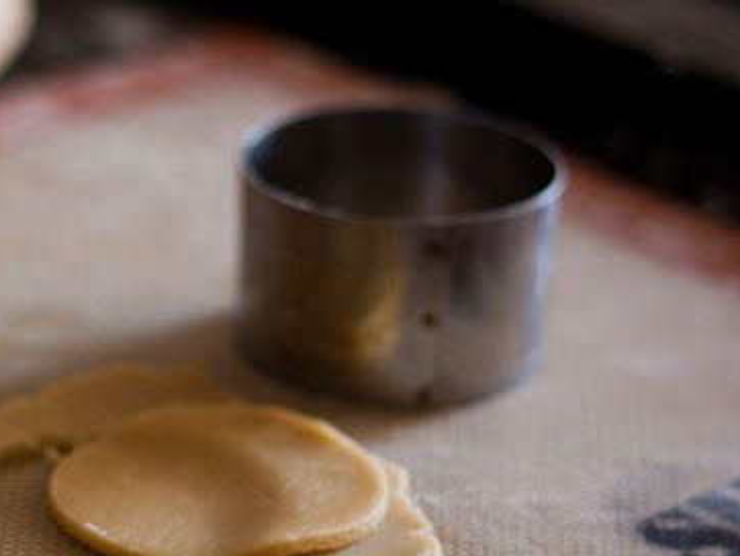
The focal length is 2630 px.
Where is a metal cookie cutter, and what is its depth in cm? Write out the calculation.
Pixel: (397, 250)
Opposite edges: (242, 254), (548, 250)
Span in the image = √((548 - 242)² + (254 - 250)²) = 306 px
True span ≈ 7.5 cm
Distance from the camera = focal length × true span / span in the image = 2630 × 7.5 / 306 = 64.5 cm
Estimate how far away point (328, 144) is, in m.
0.703
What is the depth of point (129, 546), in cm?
56.8
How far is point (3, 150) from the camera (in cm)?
81.4
